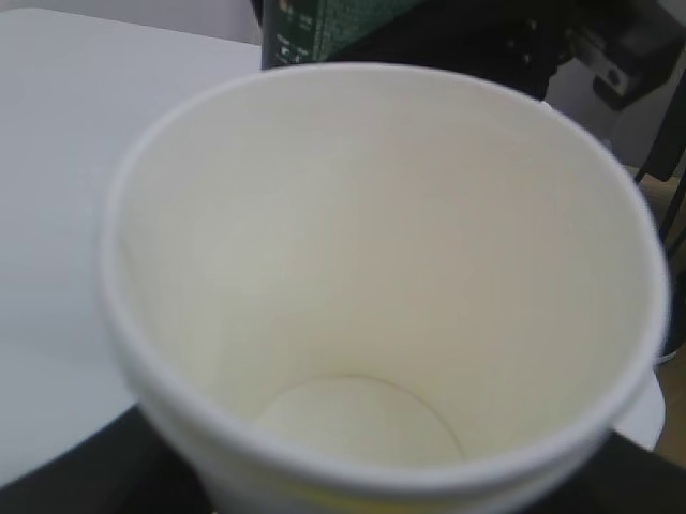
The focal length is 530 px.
* **the spot at pixel (90,58) camera range (millimetres):** 500
* **the spot at pixel (43,210) depth (from camera) (millimetres):** 323
* **which nearer the spot at pixel (672,123) or the spot at pixel (616,146):** spot at pixel (672,123)
* **extra camera distance the spot at pixel (75,119) compared to the spot at pixel (9,205) (millimetres):** 89
* **the spot at pixel (607,132) camera distance (millimetres):** 1641
